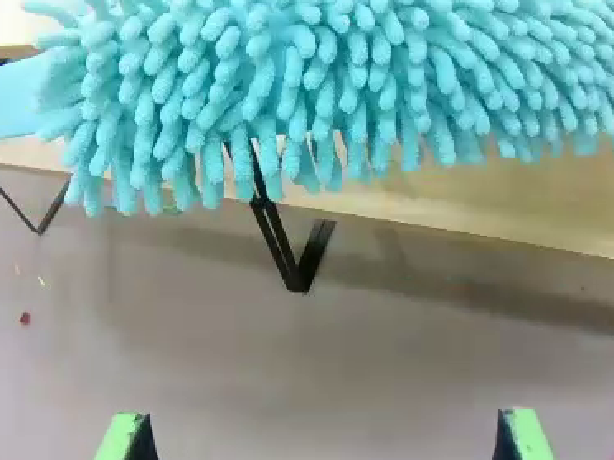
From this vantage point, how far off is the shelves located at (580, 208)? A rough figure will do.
46 cm
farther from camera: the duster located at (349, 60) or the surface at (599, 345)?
The surface at (599, 345)
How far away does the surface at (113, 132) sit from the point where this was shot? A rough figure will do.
22 cm
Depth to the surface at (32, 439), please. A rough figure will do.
62 cm
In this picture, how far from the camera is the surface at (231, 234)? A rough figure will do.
73 cm
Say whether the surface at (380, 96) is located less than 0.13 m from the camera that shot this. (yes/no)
No
